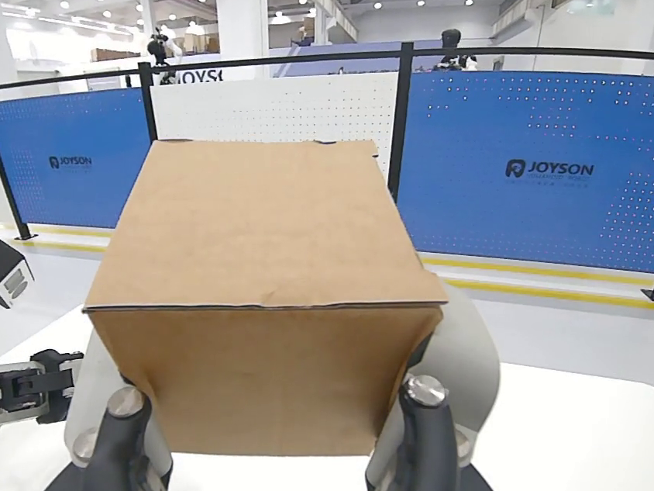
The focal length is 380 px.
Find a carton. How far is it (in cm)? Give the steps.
Location: (264, 293)
Opposite edges: (86, 298), (448, 298)
Apparent size = 448 - 86 = 362 px
Physical size: about 7.9 cm
Distance from the camera = focal length * physical size / apparent size = 380 * 7.9 / 362 = 8.3 cm
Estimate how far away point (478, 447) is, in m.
0.42
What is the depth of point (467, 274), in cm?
207.1
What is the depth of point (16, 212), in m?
2.27
